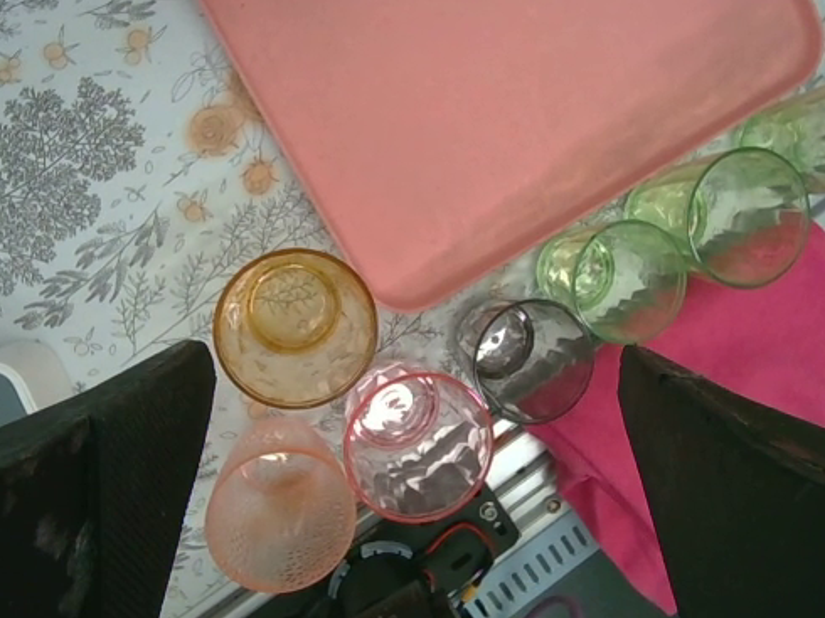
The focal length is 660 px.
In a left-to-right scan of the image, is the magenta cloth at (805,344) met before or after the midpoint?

after

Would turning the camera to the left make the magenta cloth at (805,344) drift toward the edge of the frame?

yes

